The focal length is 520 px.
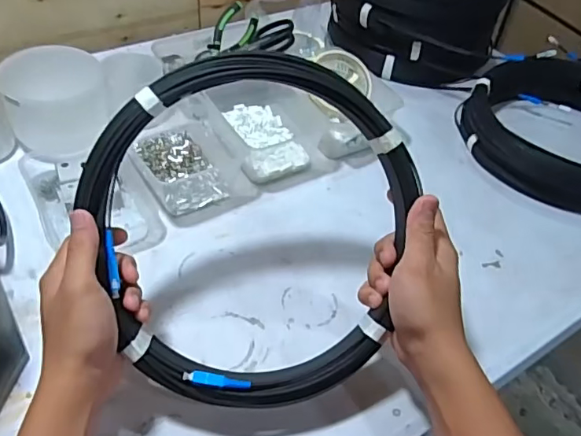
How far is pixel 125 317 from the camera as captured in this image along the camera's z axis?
0.412 meters

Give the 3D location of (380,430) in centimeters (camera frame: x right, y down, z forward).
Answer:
(7.9, 18.4, 45.1)

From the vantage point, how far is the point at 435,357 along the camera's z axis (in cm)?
38.4

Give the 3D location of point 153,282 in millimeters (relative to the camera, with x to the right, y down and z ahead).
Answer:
(-144, 67, 543)

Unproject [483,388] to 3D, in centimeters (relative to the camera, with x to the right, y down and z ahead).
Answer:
(13.9, 12.3, 37.5)

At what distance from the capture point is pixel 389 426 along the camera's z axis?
0.453 meters

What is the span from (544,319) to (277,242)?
29.9 centimetres

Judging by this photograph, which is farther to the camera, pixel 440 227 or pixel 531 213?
pixel 531 213

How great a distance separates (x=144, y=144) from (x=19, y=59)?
174mm

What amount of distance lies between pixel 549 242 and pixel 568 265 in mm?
35

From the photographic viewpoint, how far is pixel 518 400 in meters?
1.274

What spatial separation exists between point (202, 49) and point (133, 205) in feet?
0.972

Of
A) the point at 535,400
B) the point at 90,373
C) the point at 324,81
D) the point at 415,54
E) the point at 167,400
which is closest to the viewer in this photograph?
the point at 90,373

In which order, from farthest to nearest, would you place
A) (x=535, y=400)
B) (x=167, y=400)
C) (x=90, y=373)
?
(x=535, y=400) → (x=167, y=400) → (x=90, y=373)

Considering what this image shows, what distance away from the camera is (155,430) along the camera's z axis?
44.0 centimetres

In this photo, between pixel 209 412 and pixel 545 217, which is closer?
pixel 209 412

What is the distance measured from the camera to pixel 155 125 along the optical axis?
0.711 m

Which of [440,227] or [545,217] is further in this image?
[545,217]

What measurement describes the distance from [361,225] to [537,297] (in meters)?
0.209

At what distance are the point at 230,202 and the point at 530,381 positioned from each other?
102.1 cm

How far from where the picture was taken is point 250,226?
2.025 feet

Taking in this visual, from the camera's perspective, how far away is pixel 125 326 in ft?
1.344

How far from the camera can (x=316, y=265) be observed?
583 mm
